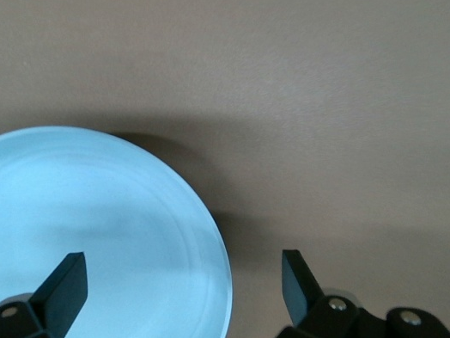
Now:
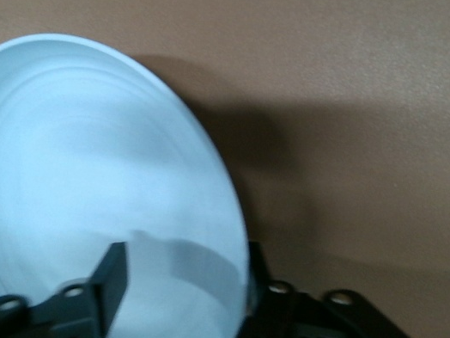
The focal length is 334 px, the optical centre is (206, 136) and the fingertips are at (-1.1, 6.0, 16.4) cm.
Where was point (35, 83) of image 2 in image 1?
[16, 163]
